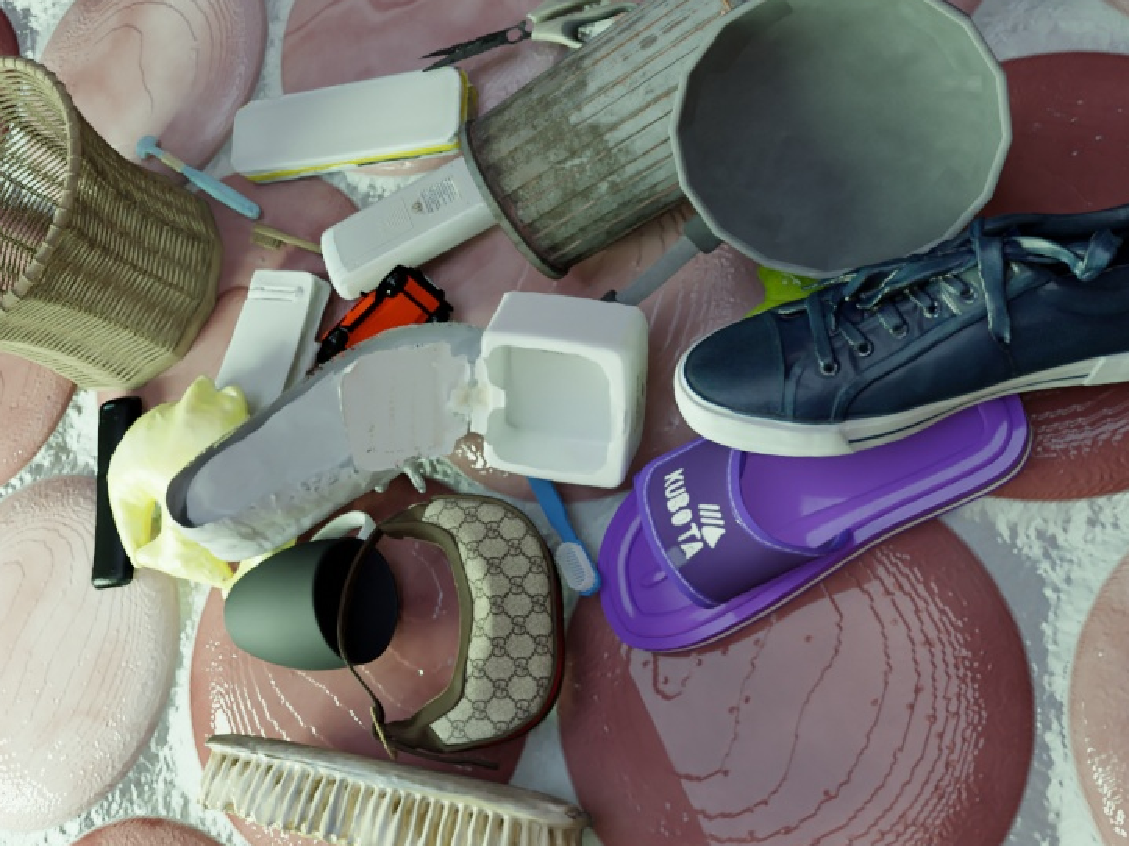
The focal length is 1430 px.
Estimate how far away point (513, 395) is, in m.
0.845
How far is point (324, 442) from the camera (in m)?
0.920
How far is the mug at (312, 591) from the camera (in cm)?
96.7
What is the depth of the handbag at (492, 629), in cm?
88.8
